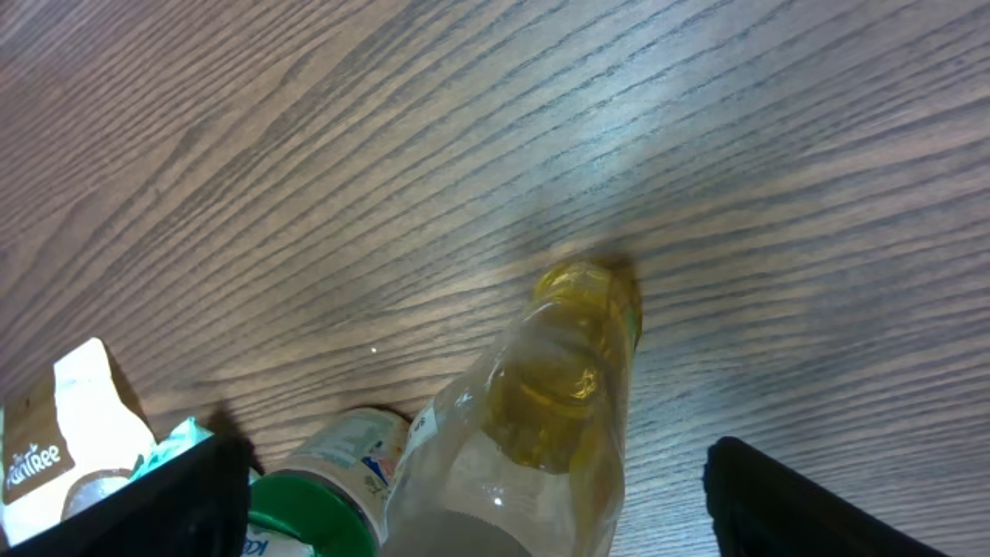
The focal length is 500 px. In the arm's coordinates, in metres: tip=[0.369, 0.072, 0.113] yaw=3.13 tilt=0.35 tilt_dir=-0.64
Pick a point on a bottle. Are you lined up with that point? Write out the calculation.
Bottle: at (511, 464)
Where the gripper would land: (489, 459)
Error right in the picture ≈ 0.007 m
Error up in the picture ≈ 0.006 m
Picture right, in the arm's axes = (cos(yaw), sin(yaw)) = (cos(3.13), sin(3.13)) = (-1.000, 0.012)
Picture up, in the arm's axes = (-sin(yaw), cos(yaw)) = (-0.012, -1.000)
Move = error right × picture right + error up × picture up = 0.007 × (-1.000, 0.012) + 0.006 × (-0.012, -1.000) = (-0.007, -0.006) m
Target = tip + move = (0.369, 0.072) + (-0.007, -0.006) = (0.362, 0.066) m
Distance to move = √((-0.007)² + (-0.006)²) = 0.009 m
Lined up (within 0.02 m)? 0.009 < 0.02, so yes
